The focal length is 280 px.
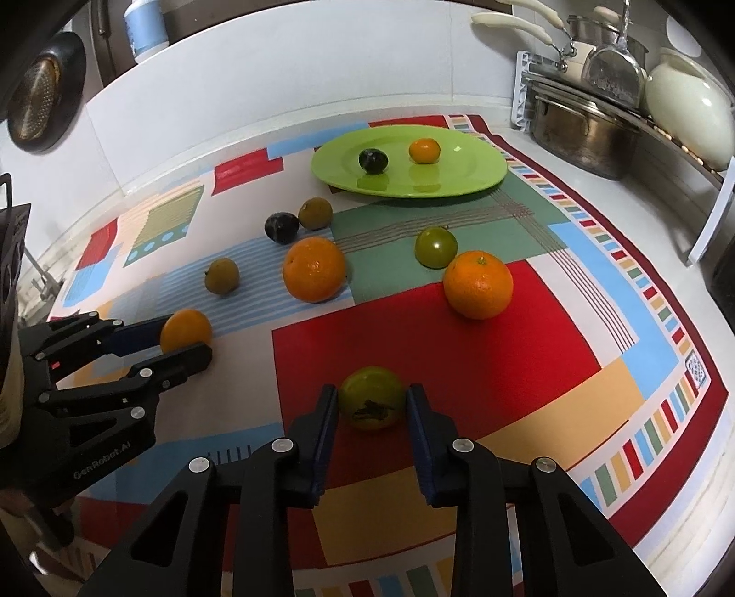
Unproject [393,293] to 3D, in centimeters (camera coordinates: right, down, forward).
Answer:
(1.4, -1.5, 18.1)

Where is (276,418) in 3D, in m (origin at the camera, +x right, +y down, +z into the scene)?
(-0.050, 0.054, 0.137)

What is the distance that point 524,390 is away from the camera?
0.134 m

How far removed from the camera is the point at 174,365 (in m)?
0.124

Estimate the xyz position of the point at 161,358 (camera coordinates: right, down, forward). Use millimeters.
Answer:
(-110, 22, 116)

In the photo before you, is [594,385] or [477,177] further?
[477,177]

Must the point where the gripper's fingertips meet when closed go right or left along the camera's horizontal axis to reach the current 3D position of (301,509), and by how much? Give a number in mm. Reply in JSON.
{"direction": "left", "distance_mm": 35}

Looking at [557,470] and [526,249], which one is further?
[526,249]

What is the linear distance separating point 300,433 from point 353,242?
0.164m

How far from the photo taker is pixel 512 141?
35.9 cm

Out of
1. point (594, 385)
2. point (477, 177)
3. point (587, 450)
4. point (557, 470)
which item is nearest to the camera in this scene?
point (557, 470)

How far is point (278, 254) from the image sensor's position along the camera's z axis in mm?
217

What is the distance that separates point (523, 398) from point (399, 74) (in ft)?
1.523

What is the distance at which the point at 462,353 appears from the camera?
0.152 metres

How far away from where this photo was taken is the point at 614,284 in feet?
0.560

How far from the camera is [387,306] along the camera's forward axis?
17.5cm

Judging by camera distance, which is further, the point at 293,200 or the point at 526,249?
the point at 293,200

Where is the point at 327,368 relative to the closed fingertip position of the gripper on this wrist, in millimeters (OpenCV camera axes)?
(-25, -8, 24)

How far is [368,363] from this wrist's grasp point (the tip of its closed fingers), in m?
0.026

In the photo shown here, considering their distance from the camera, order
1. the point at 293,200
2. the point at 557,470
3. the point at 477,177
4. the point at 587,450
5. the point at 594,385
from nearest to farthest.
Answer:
1. the point at 557,470
2. the point at 587,450
3. the point at 594,385
4. the point at 477,177
5. the point at 293,200

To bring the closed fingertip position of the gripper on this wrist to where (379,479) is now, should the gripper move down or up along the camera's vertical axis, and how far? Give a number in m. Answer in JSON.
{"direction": "down", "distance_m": 0.039}

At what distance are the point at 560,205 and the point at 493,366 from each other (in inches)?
8.72

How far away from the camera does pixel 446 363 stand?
149 millimetres

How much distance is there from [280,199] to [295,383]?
0.210m

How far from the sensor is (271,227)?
20.9 centimetres

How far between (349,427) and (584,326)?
16.3cm

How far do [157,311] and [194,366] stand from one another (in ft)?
0.344
